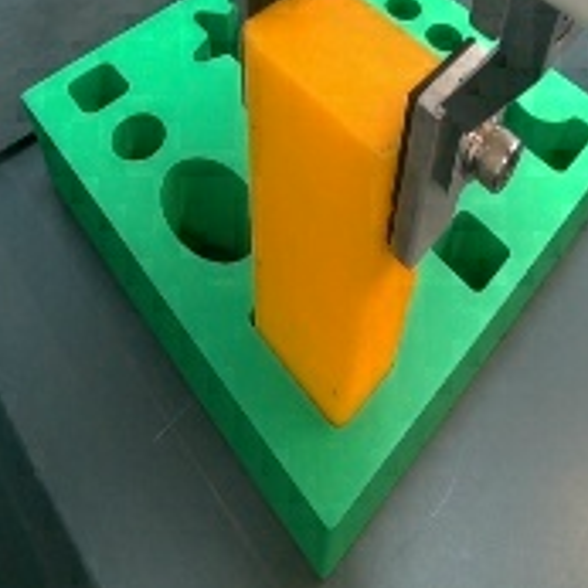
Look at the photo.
viewer distance to point 260,277 ... 18.5 centimeters
point 582,531 to point 525,511 dist ... 2.5 centimeters
estimated depth of point 73,253 ... 29.5 centimeters
nearer to lens (point 103,253 / point 460,113) ... point 460,113
point 103,253 ↔ point 460,113 distance ... 22.7 centimeters
point 525,511 observed depth ... 23.3 centimeters
point 582,531 z distance from camera ... 22.9 centimeters
point 501,73 observed depth ... 9.6 centimeters
